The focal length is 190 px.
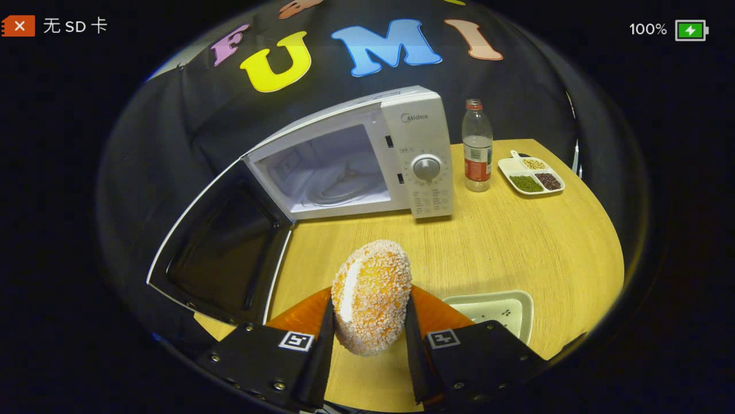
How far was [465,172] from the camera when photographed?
33.9cm

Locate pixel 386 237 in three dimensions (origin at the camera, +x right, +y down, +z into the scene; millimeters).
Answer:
(33, 56, 333)

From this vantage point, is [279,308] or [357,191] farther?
[357,191]

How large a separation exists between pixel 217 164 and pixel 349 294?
0.973 meters

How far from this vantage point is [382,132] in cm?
24.0

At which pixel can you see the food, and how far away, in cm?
[372,296], 10.5 cm

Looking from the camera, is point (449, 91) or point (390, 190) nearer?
point (390, 190)

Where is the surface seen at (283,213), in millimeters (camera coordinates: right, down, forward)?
(-215, 6, 434)

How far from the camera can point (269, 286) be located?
29.7 cm

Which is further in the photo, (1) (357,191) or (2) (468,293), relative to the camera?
(1) (357,191)

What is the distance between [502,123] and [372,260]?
2.206ft

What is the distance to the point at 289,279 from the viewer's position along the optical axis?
1.052ft

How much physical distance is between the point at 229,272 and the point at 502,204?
0.525 m

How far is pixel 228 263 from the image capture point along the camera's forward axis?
0.236 m

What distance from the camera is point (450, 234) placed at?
294mm

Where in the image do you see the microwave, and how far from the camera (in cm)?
[422, 132], 20.3 cm

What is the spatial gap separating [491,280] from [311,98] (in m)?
0.703

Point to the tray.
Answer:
(519, 305)

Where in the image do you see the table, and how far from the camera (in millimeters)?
(516,241), 232 millimeters

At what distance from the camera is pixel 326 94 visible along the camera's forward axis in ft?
1.525

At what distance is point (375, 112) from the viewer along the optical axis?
0.711ft

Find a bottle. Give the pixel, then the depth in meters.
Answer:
(476, 146), 0.270 meters
